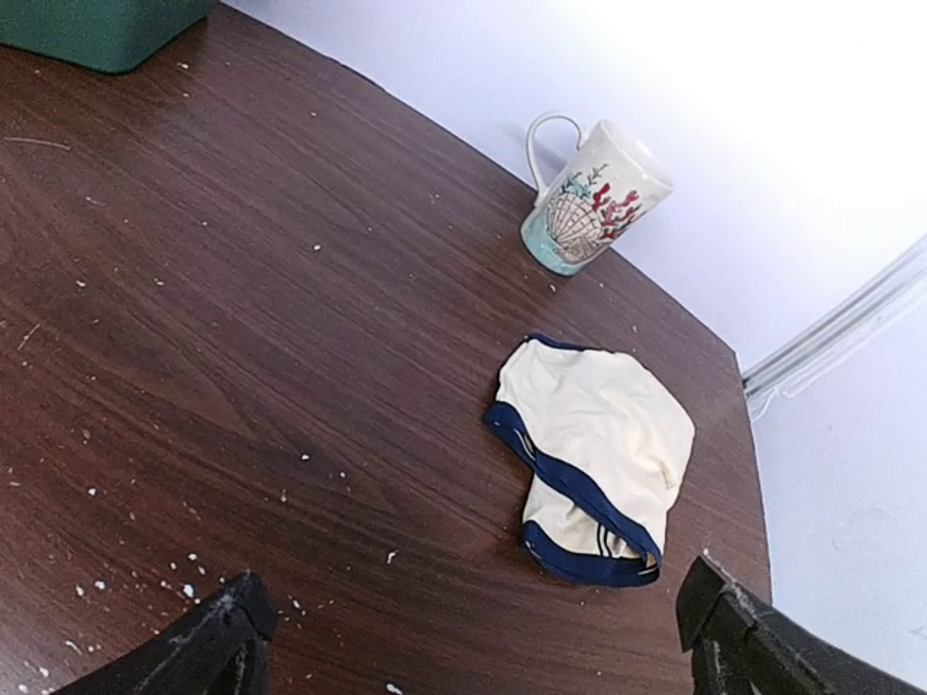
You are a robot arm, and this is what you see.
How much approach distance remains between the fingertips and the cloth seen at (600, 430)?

Along where the gripper points, the separation between its tips and the cloth seen at (600, 430) is 22.6 cm.

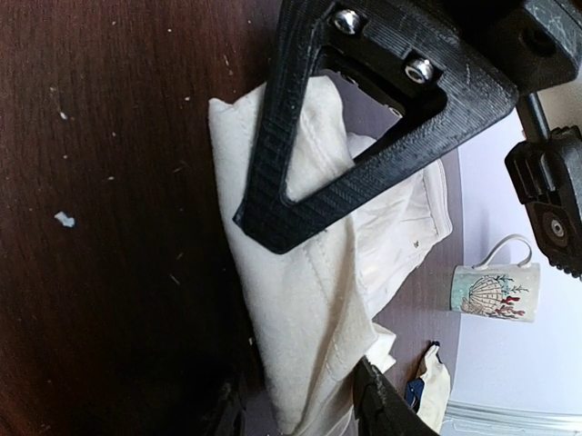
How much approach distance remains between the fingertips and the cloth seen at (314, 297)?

Along where the gripper points, the separation between its tips and the cloth seen at (314, 297) is 0.8 cm.

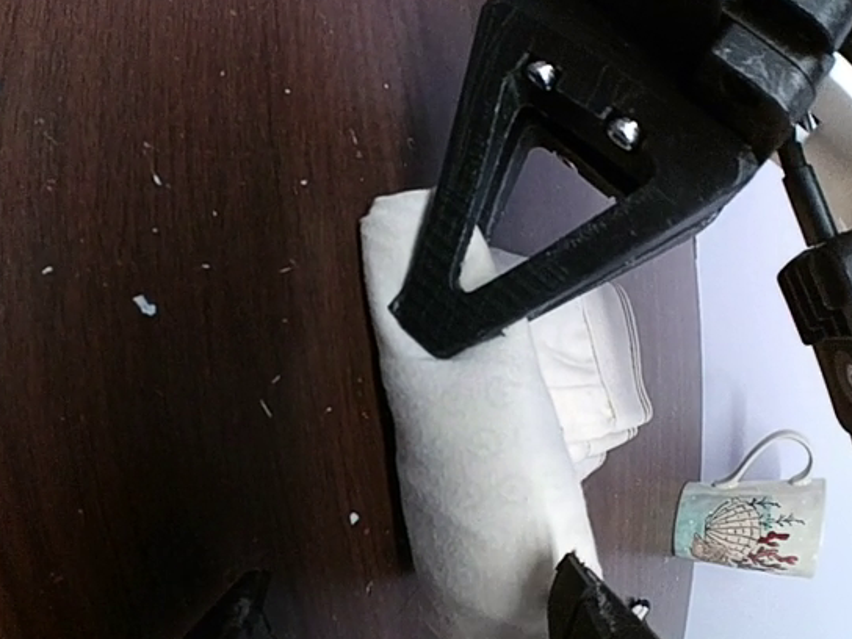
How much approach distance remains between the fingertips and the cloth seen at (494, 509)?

Along where the gripper points, the separation between its tips and the cloth seen at (494, 509) is 1.9 cm.

